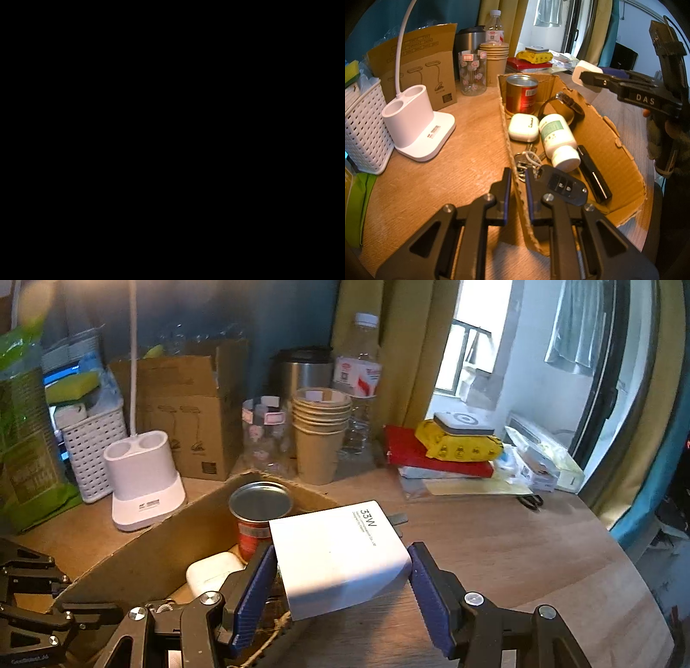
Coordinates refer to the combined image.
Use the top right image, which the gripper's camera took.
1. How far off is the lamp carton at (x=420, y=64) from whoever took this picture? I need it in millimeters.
156
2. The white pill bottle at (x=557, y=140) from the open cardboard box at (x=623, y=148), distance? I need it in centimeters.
8.2
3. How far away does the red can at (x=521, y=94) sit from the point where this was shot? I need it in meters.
0.199
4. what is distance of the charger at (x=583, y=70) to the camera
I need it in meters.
0.146
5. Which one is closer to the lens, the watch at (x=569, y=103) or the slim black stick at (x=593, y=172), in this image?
slim black stick
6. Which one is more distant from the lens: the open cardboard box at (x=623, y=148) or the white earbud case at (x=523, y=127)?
white earbud case
